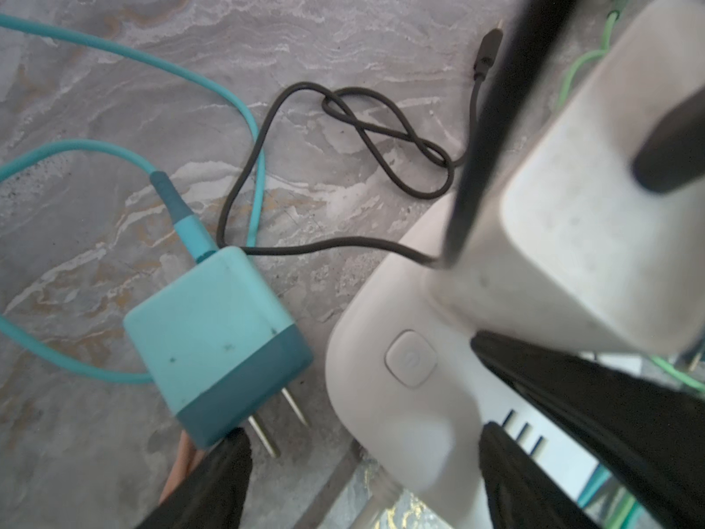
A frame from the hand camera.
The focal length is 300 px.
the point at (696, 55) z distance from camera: 46 mm.
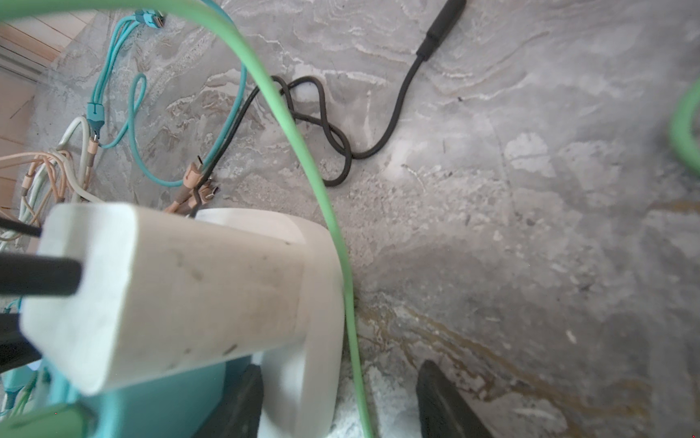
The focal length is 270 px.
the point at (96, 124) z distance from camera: 281 mm.
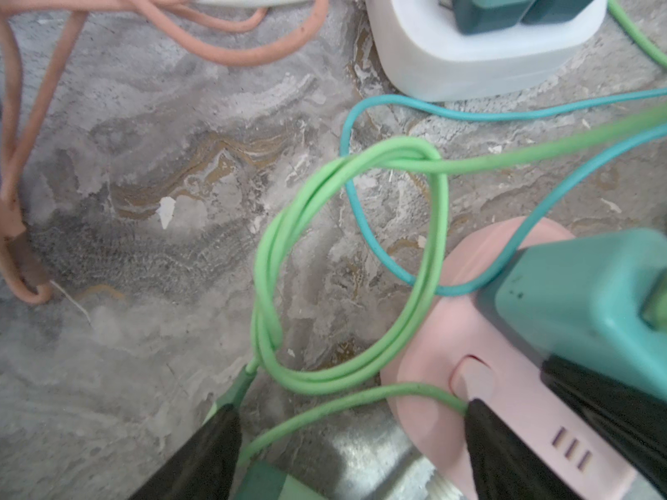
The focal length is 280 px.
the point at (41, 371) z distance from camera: 119 mm.
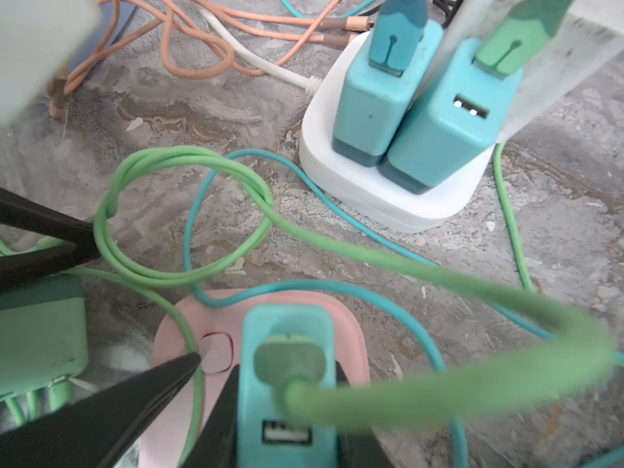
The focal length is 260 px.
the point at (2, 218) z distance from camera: 84 mm.
